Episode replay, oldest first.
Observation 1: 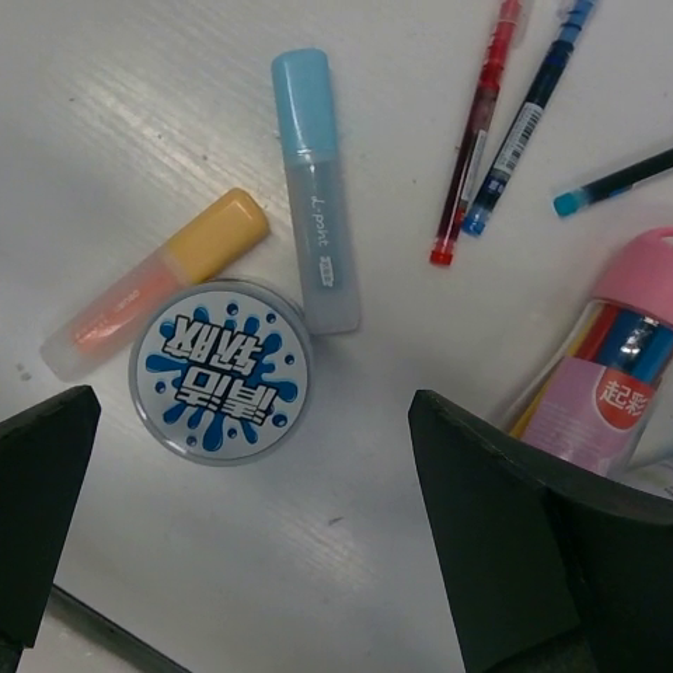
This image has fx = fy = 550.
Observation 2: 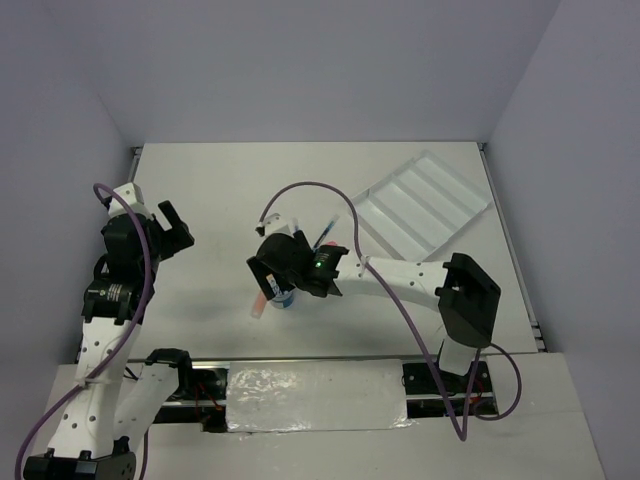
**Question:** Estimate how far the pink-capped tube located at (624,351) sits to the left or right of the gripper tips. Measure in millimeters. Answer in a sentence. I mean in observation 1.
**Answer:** The lateral move that lines the hand up with the pink-capped tube located at (624,351) is 143 mm right.

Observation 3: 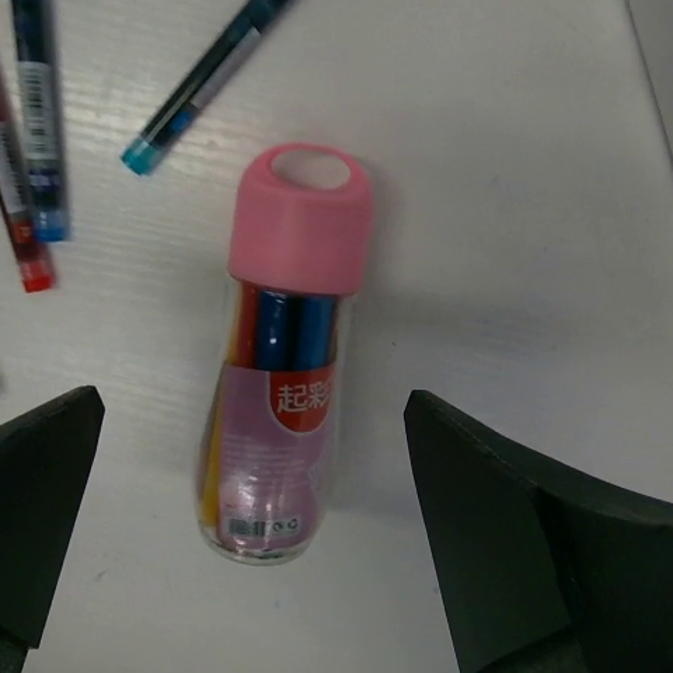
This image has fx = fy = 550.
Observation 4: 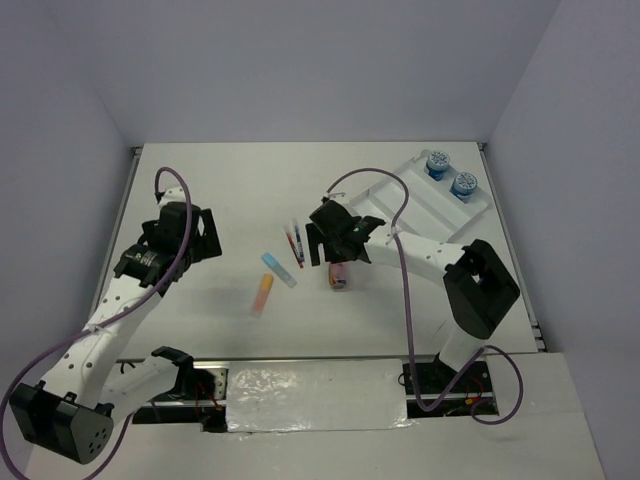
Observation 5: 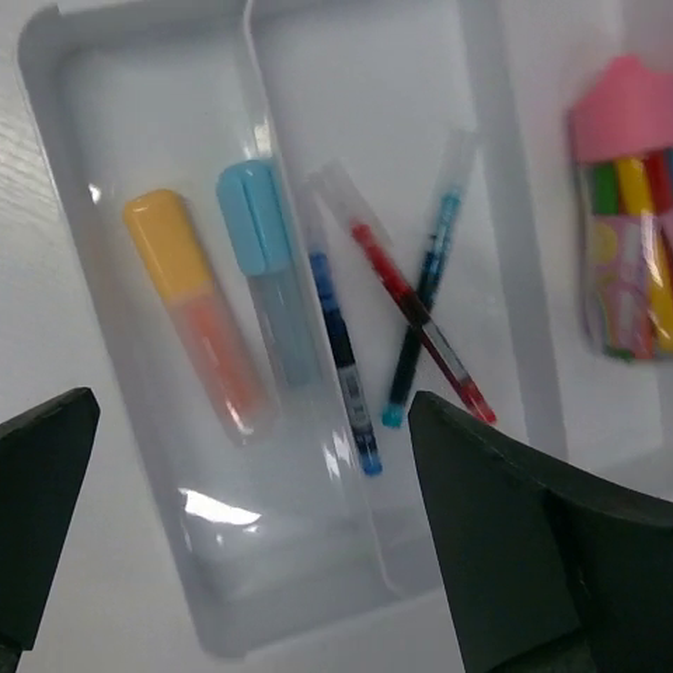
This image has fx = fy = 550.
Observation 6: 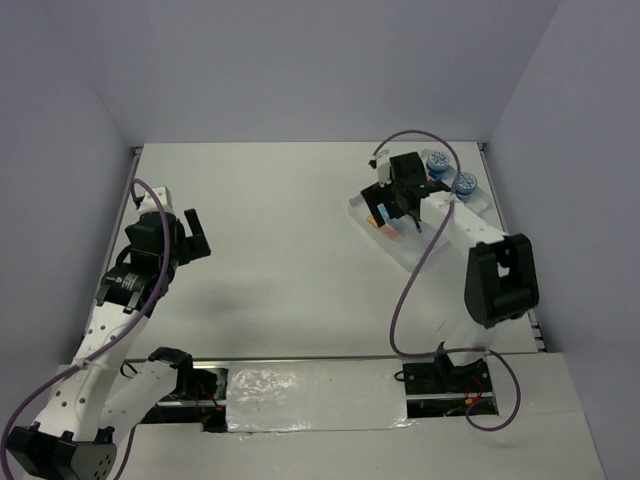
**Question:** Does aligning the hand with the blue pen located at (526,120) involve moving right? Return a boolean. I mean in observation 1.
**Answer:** true

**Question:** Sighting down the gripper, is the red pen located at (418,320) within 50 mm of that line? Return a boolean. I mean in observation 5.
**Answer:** false

